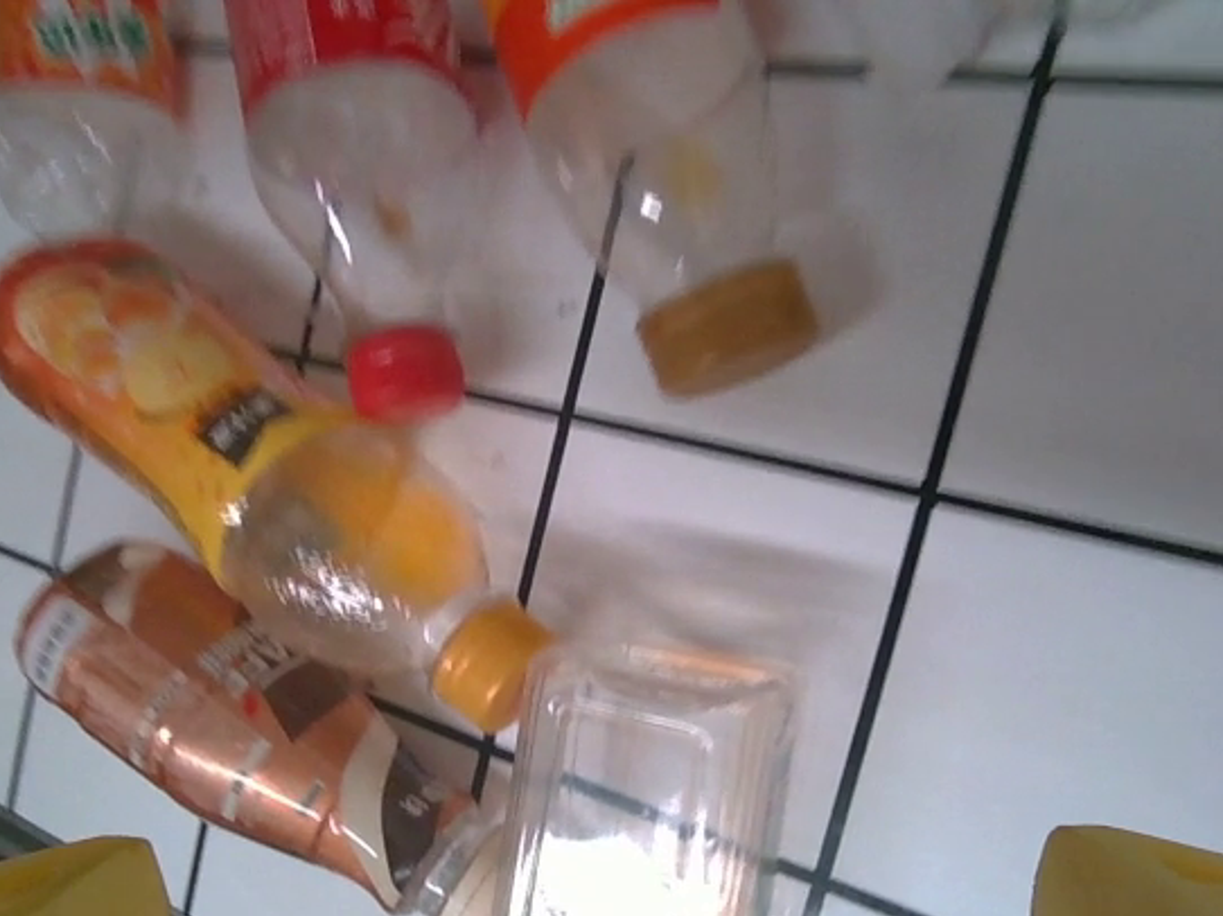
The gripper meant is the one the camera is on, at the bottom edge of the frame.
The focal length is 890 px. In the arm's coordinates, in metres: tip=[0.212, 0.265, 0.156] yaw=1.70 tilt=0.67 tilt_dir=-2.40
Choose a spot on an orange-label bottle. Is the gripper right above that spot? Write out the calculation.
Orange-label bottle: at (77, 43)
Spot straight below the gripper: (833, 722)
Offset right in the picture ≈ -0.210 m
Offset up in the picture ≈ 0.208 m
Picture right, in the arm's axes = (cos(yaw), sin(yaw)) = (cos(1.70), sin(1.70)) = (-0.129, 0.992)
Picture up, in the arm's axes = (-sin(yaw), cos(yaw)) = (-0.992, -0.129)
Move = offset right × picture right + offset up × picture up = -0.210 × (-0.129, 0.992) + 0.208 × (-0.992, -0.129) = (-0.179, -0.235) m
Goal = tip + move = (0.212, 0.265) + (-0.179, -0.235) = (0.033, 0.030) m
Distance to move = √((-0.179)² + (-0.235)²) = 0.295 m
Lined up (within 0.02 m)? 0.295 ≥ 0.02, so no
